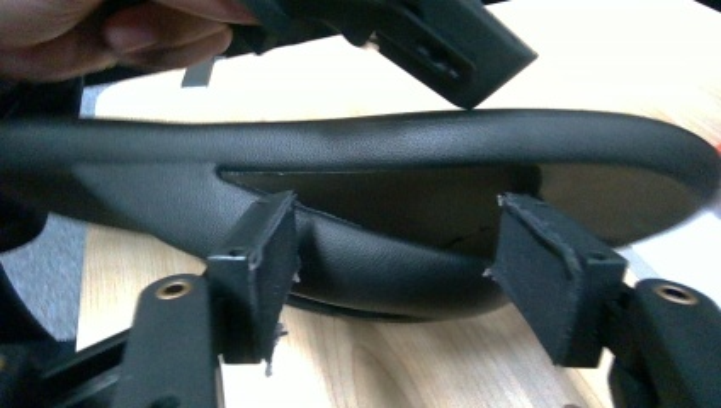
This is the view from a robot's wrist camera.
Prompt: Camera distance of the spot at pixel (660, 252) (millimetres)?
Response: The spot at pixel (660, 252) sits about 196mm away.

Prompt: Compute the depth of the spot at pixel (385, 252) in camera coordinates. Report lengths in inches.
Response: About 4.8in.

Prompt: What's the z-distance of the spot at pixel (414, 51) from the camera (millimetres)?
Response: Roughly 95mm.

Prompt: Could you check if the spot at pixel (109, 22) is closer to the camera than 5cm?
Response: no

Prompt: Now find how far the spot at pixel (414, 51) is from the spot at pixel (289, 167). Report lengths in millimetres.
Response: That's roughly 46mm.

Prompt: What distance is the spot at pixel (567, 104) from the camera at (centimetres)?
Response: The spot at pixel (567, 104) sits about 28.7cm away.

